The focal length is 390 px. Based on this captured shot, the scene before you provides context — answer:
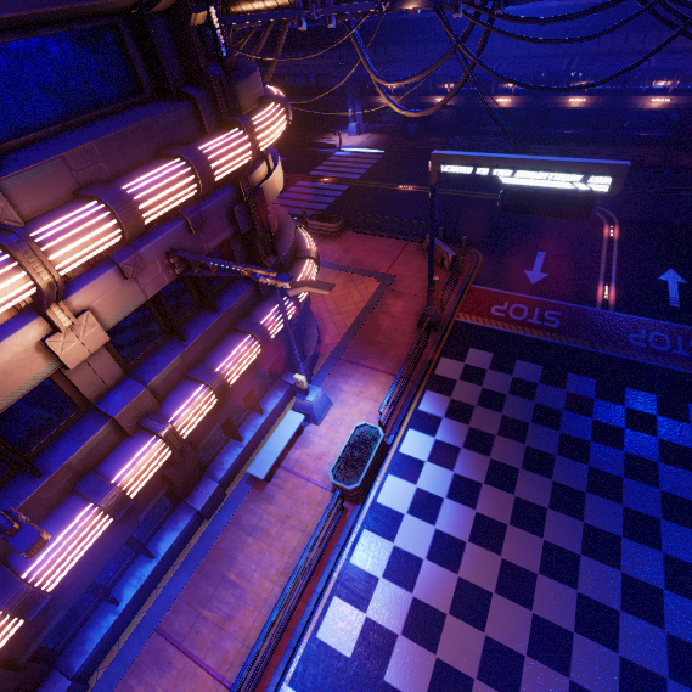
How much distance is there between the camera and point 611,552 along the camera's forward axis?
10343 millimetres

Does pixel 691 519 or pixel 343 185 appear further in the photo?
pixel 343 185

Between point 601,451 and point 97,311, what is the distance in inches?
558

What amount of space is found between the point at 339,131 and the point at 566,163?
28523mm

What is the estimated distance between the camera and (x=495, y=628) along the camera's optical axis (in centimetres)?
958

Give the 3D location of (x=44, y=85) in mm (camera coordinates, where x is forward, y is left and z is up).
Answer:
(6347, 4980, 4311)

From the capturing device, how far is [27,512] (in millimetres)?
7360

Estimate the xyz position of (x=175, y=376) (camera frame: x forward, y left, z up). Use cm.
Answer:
(959, 414, -72)

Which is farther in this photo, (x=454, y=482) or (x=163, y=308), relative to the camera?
(x=454, y=482)

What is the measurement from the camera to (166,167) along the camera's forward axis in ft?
23.5

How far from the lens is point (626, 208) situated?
21951 mm

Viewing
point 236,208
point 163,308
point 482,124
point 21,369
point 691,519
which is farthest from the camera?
point 482,124

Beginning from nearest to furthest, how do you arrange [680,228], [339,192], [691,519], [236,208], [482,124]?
1. [236,208]
2. [691,519]
3. [680,228]
4. [339,192]
5. [482,124]

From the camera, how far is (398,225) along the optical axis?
21.6m

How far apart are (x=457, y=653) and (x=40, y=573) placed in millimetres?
8874

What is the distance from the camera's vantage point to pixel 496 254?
20288 mm

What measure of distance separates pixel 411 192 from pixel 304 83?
1908 cm

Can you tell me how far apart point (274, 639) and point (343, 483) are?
393 centimetres

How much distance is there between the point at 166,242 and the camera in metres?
8.32

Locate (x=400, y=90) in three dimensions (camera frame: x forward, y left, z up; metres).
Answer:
(32.91, -4.77, 22.28)

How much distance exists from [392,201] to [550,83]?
50.1 feet

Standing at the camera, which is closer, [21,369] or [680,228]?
[21,369]

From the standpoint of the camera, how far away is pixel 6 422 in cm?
729
